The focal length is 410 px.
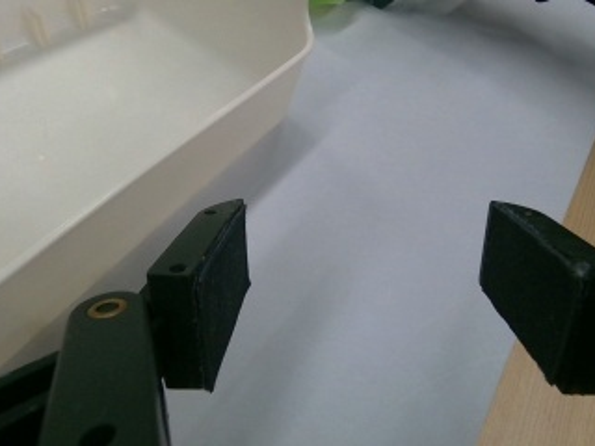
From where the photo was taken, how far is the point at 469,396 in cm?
16.2

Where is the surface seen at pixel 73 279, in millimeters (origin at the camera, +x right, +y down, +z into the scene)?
(-75, 19, 140)

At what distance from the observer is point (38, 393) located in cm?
6.8

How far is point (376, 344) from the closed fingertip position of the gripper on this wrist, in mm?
77

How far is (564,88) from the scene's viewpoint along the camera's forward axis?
11.73 inches

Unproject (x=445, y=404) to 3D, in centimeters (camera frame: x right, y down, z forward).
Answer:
(6.0, 7.4, 15.9)

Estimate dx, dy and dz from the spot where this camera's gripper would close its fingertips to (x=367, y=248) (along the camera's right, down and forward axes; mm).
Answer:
(16, 10, 81)

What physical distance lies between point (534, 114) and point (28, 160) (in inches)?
11.93

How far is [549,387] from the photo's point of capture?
17.1 cm

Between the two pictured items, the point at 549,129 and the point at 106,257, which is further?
the point at 549,129

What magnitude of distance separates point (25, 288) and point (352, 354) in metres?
0.114

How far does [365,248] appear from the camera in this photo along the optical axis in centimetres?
19.2

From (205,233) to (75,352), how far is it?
33 mm

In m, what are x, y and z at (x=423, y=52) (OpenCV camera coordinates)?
(0.092, -0.124, 0.288)

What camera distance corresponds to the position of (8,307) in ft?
0.383

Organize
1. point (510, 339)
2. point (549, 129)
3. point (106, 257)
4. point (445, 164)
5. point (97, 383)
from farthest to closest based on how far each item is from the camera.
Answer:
point (549, 129) > point (445, 164) > point (510, 339) > point (106, 257) > point (97, 383)

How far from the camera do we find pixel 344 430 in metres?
0.148

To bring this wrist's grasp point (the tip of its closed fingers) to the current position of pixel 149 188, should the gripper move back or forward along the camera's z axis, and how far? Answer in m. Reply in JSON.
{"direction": "forward", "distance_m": 0.032}

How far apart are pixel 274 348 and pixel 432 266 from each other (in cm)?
8.6

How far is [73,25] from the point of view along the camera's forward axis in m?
0.228

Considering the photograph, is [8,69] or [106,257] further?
[8,69]

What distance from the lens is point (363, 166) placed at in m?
0.219

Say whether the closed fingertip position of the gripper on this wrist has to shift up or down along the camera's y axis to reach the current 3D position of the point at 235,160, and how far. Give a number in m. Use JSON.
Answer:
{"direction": "up", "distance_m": 0.033}

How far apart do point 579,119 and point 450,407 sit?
24.1 centimetres

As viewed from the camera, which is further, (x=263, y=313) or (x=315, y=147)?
(x=315, y=147)

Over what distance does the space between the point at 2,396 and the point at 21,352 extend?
0.090m

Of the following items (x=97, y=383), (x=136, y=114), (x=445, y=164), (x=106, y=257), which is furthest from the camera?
(x=445, y=164)
